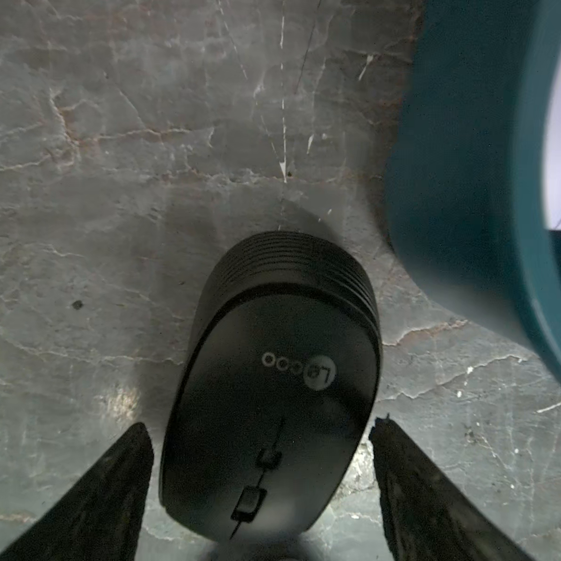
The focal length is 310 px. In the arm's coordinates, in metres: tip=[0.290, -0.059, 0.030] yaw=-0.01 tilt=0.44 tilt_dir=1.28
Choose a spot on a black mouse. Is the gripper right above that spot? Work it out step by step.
Black mouse: pixel (276, 388)
Where the gripper would land: (263, 445)
Error right in the picture ≈ 0.002 m
Error up in the picture ≈ 0.021 m
Picture right, in the arm's axes = (cos(yaw), sin(yaw)) = (cos(-0.01), sin(-0.01)) = (1.000, -0.010)
Picture up, in the arm's axes = (-sin(yaw), cos(yaw)) = (0.010, 1.000)
Move = error right × picture right + error up × picture up = 0.002 × (1.000, -0.010) + 0.021 × (0.010, 1.000) = (0.002, 0.021) m
Target = tip + move = (0.290, -0.059) + (0.002, 0.021) = (0.292, -0.038) m
Length of the move = √(0.002² + 0.021²) = 0.021 m
Lined up (within 0.02 m)? 0.021 ≥ 0.02, so no
